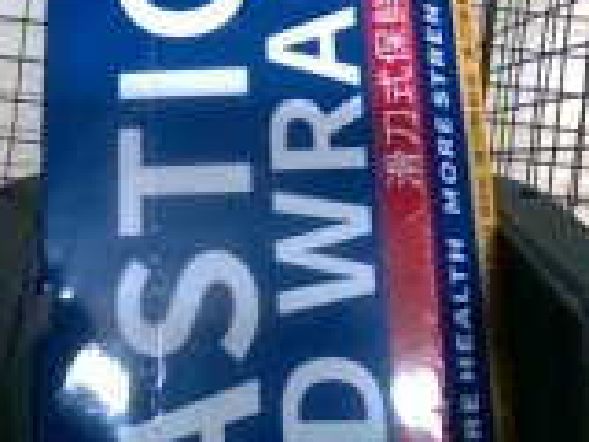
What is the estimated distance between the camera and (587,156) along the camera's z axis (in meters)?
0.332

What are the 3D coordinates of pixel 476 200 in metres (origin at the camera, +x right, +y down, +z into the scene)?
(0.018, -0.002, 0.083)

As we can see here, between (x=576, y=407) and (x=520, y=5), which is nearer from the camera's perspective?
(x=576, y=407)

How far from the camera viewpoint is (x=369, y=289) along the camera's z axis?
0.262ft

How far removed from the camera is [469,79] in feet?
0.278

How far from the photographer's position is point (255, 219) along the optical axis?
0.080 meters

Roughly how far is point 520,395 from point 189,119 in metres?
0.043

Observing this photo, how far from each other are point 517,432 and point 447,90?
1.38 inches

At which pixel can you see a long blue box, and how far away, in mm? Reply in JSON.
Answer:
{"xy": [266, 197], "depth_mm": 80}

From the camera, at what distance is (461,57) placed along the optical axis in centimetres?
8.5

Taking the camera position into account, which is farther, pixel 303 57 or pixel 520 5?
pixel 520 5

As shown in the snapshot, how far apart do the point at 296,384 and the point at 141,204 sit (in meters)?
0.023

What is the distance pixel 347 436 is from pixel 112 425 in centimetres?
2.3

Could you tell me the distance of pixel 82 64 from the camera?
0.081 meters

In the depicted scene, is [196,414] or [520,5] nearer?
[196,414]

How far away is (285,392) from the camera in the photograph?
7.8 cm

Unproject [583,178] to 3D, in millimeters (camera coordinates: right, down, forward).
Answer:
(112, -17, 333)

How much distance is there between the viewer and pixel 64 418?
78 mm
